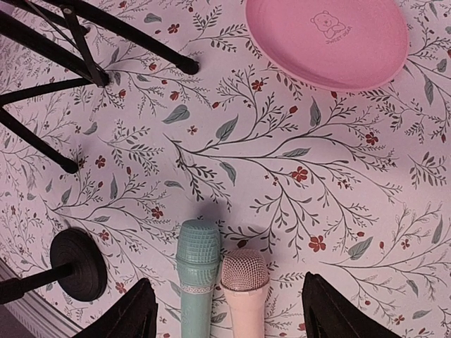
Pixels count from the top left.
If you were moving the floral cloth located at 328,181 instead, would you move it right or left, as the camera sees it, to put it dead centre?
left
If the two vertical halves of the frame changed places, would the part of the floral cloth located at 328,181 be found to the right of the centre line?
no
